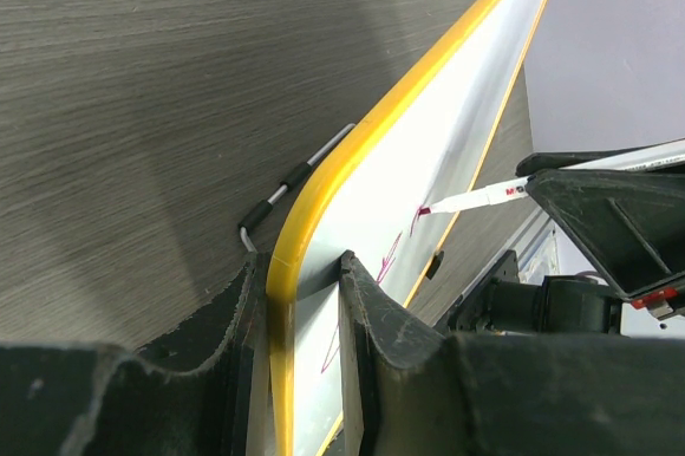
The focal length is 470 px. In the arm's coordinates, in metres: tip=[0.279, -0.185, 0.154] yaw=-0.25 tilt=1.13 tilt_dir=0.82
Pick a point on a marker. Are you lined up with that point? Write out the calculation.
Marker: pixel (652, 157)
Going straight down, the gripper lands at: (117, 249)
Offset right in the picture: about 0.155 m
Offset up in the picture: about 0.044 m
Picture right, in the arm's axes = (cos(yaw), sin(yaw)) = (cos(-0.25), sin(-0.25)) = (0.969, -0.247)
Picture up, in the arm's axes = (-sin(yaw), cos(yaw)) = (0.247, 0.969)
Move = offset right * picture right + offset up * picture up = 0.155 * (0.969, -0.247) + 0.044 * (0.247, 0.969) = (0.161, 0.004) m
Target = tip + move = (0.279, -0.185) + (0.161, 0.004) = (0.440, -0.181) m
Distance to move = sqrt(0.161^2 + 0.004^2) = 0.161 m
Lined up (within 0.02 m)? 0.161 >= 0.02, so no
